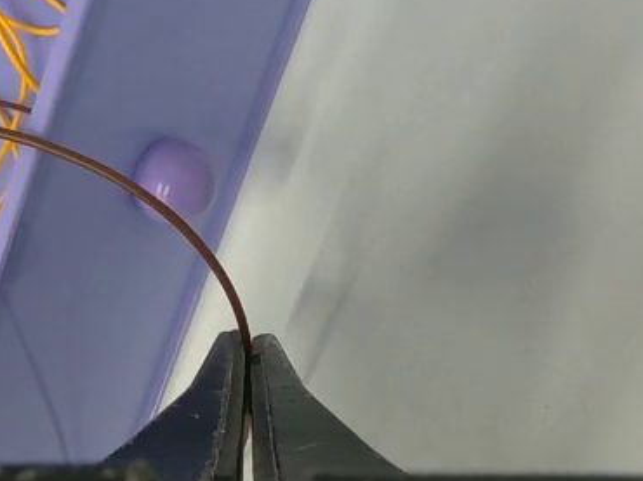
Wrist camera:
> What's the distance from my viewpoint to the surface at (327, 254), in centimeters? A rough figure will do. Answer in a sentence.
The depth of the surface at (327, 254) is 18 cm.
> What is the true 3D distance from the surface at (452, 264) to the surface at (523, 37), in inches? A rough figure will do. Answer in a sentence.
The distance from the surface at (452, 264) to the surface at (523, 37) is 2 in.
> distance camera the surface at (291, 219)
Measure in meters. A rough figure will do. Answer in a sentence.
From the lens, the surface at (291, 219) is about 0.18 m away.
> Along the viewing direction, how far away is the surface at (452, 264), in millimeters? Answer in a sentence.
The distance from the camera to the surface at (452, 264) is 164 mm.
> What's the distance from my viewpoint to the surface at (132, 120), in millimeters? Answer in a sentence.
The surface at (132, 120) lies at roughly 134 mm from the camera.
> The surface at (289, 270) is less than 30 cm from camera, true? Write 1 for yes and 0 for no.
1
